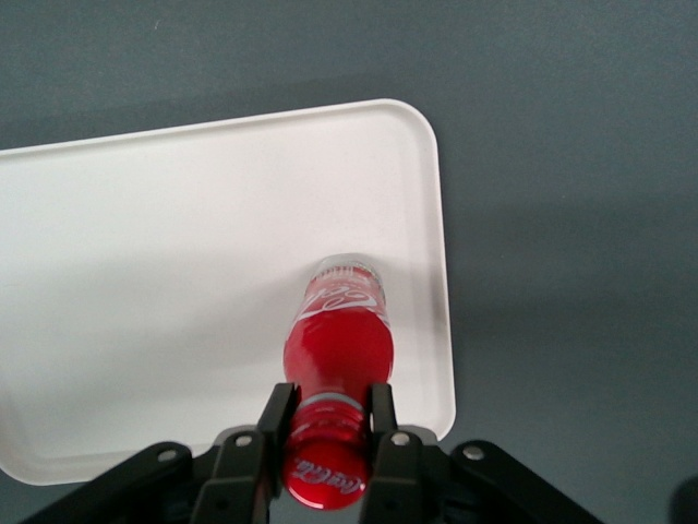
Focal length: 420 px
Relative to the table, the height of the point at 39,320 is 0.0 centimeters.
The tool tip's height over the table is 15.8 centimeters.
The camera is 29.3 centimeters above the table.
